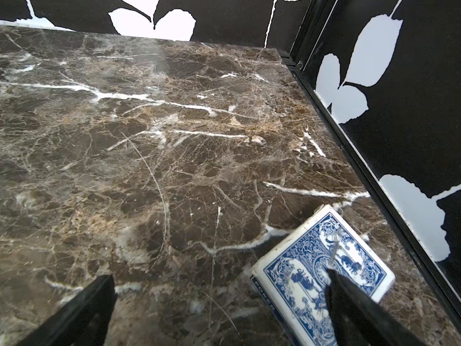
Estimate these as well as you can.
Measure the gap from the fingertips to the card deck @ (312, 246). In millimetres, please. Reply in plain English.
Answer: The separation between the fingertips and the card deck @ (312, 246) measures 100 millimetres.
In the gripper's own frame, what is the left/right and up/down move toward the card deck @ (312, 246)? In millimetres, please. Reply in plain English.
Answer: The alignment correction needed for the card deck @ (312, 246) in the tool frame is 71 millimetres right and 40 millimetres down.
